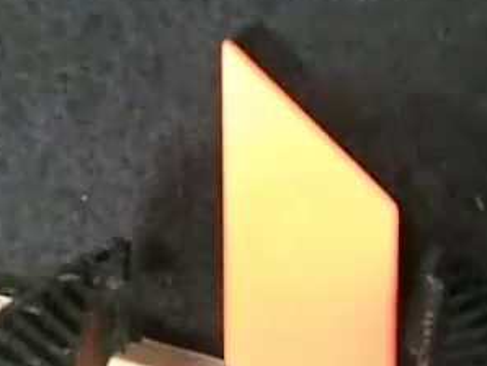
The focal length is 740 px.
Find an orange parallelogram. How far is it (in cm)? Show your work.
Position in the image: (308, 221)
Endpoints: (224, 279), (396, 279)
Apparent size = 396 - 224 = 172 px
Physical size ≈ 2.7 cm
Distance = focal length · physical size / apparent size = 740 · 2.7 / 172 = 11.6 cm
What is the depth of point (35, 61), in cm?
11.8
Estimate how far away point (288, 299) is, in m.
0.119
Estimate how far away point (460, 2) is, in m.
0.108
